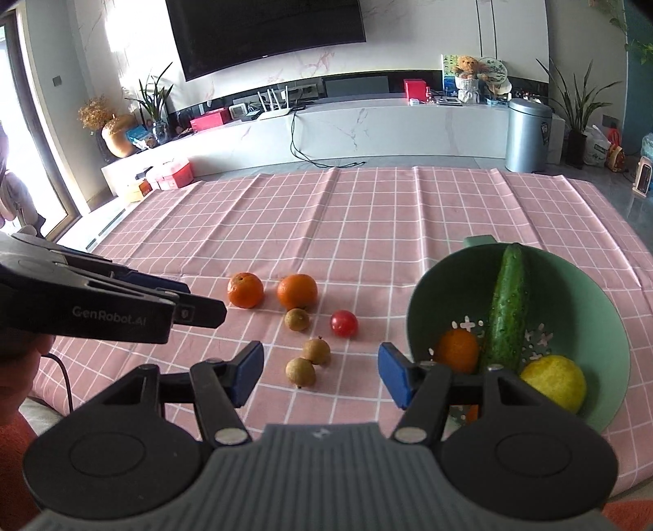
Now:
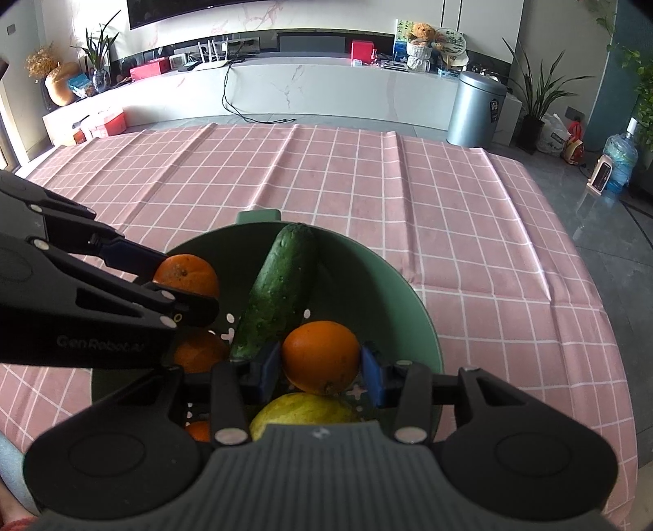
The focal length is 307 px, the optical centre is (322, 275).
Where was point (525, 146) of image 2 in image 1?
[574, 162]
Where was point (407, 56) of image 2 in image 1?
[457, 90]
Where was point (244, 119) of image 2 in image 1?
[314, 164]
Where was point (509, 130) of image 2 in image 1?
[558, 149]
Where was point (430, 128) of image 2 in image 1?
[489, 158]
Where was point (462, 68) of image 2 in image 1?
[507, 95]
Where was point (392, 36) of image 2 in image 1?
[439, 71]
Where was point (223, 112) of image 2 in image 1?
[292, 159]
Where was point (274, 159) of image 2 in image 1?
[415, 198]
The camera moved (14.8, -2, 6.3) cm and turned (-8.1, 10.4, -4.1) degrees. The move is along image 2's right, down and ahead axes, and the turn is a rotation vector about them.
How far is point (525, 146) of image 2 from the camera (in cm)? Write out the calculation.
Same point in image 1: (574, 162)
Lens distortion: too large to triangulate
Estimated depth ≈ 145.3 cm
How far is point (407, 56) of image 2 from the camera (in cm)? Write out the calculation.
Same point in image 1: (457, 90)
Lens distortion: too large to triangulate
Estimated depth ≈ 134.6 cm
